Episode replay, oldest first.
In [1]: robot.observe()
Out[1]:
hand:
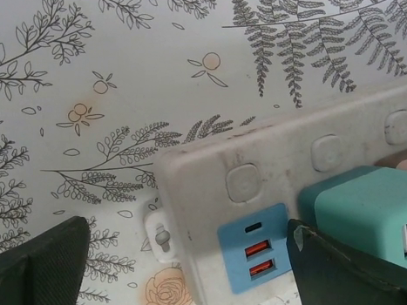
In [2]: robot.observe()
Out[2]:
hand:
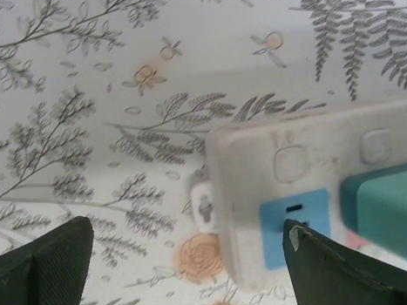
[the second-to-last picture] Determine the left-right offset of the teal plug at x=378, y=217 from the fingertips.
right by 0.064 metres
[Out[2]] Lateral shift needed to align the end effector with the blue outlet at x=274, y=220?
right by 0.040 metres
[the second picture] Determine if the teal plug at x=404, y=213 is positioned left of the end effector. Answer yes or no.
no
